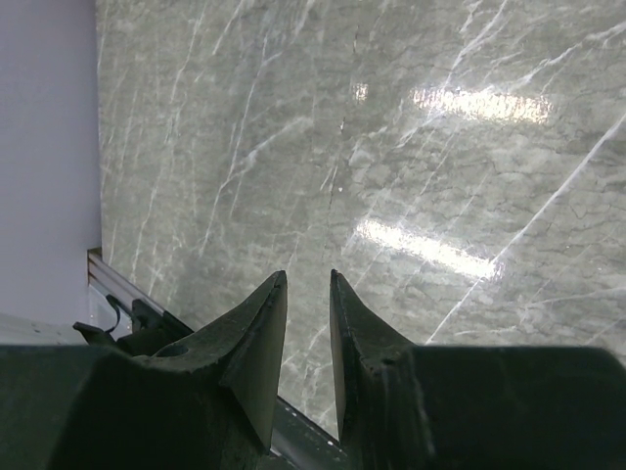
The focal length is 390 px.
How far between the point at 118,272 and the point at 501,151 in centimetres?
64.9

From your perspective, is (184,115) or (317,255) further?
(184,115)

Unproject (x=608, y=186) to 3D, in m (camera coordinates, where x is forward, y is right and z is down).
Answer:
(0.226, 0.171, -0.028)

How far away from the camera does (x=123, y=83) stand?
570mm

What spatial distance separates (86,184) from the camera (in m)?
0.705

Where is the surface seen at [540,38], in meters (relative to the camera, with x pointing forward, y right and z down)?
(0.236, 0.137, -0.121)

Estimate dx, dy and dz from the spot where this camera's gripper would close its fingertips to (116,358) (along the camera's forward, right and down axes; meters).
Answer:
(-0.111, -0.015, -0.006)

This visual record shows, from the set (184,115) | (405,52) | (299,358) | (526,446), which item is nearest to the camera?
(526,446)

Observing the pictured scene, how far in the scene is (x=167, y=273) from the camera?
56.7 centimetres

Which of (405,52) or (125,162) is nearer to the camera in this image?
(405,52)

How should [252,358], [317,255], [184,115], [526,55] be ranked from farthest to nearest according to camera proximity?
[184,115], [317,255], [526,55], [252,358]

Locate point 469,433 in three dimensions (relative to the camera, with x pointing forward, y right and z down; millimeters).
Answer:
(29, 11, 15)

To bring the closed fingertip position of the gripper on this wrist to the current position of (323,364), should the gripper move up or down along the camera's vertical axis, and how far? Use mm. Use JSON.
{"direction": "down", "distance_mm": 116}

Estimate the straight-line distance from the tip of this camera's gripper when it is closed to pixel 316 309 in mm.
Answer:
246

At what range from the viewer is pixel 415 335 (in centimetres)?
32.2

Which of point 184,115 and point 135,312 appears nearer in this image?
point 184,115

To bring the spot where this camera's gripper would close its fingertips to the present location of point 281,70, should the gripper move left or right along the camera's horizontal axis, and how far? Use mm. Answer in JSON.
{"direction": "left", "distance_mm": 33}

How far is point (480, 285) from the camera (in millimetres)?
282

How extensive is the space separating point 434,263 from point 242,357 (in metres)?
0.248

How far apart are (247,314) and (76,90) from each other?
2.373ft

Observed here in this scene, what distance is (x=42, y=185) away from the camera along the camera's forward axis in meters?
0.655

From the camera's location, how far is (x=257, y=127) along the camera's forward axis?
0.404 metres

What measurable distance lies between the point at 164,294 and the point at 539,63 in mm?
547

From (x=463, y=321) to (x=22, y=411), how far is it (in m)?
0.300

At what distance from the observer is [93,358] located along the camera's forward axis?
3.4cm

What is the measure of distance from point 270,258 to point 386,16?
256 millimetres

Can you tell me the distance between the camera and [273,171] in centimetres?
39.9
